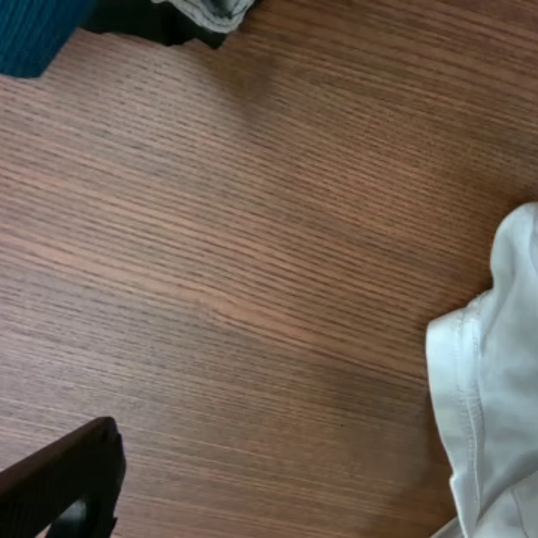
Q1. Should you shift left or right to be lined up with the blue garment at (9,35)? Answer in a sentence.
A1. The blue garment at (9,35) lies to the gripper's left.

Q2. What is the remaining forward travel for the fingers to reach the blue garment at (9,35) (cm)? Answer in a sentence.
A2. Along the gripper's pointing direction, the blue garment at (9,35) lies ahead of the fingertips by 2.0 cm.

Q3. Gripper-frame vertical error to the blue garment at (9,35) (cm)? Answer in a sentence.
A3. For the arm to point straight at the blue garment at (9,35), its up/down shift in the end effector's frame is 7.2 cm up.

